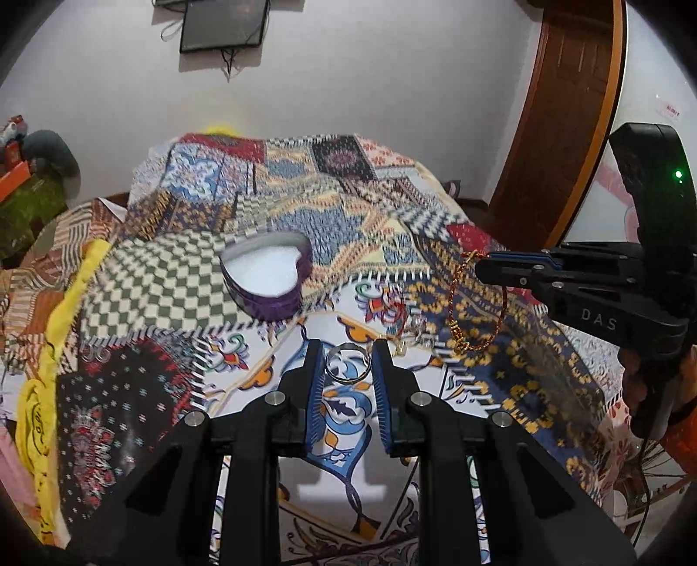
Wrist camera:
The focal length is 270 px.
[request] In this picture, how far from the camera is the surface at <405, 82>?
[reply] 48.6 inches
[request] The surface at <476, 187> further away than the purple heart-shaped box at <268, 279>?
[reply] Yes
[request] Distance from the purple heart-shaped box at <268, 279> to the surface at <476, 187>?
[reply] 88.8 inches
[request] I need to know: is the surface at <573, 210> over 20 inches from the camera?
[reply] Yes
[request] Tell me how far into the scene the surface at <310, 94> sits, measured from the camera.
[reply] 45.3 inches
